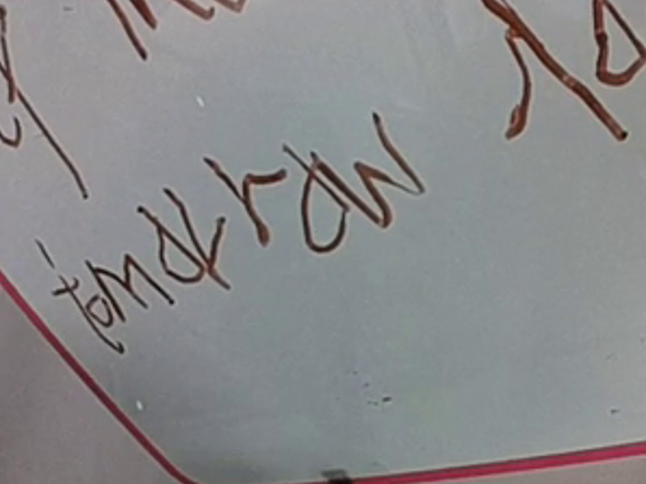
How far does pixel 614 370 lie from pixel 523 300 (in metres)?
0.039

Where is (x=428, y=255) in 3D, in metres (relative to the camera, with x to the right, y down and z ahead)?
(0.031, 0.004, 0.219)

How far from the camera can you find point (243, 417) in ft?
1.007

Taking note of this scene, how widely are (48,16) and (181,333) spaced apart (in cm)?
13.1

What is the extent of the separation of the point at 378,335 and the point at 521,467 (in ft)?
0.258

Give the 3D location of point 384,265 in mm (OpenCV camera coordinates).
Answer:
(19, 7, 228)

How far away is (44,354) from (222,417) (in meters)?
0.339

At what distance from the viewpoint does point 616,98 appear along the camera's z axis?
0.551 feet

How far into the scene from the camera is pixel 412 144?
0.646 ft

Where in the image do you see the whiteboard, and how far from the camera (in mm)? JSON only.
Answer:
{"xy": [629, 317], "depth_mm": 205}

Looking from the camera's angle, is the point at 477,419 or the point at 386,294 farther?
the point at 477,419

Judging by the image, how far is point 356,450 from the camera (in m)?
0.293

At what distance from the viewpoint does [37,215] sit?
28.1 centimetres

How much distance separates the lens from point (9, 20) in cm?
22.4

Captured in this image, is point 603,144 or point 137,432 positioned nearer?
point 603,144

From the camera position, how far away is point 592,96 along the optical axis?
0.170 metres

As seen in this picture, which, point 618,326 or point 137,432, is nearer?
point 618,326

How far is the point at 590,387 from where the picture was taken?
0.228 metres
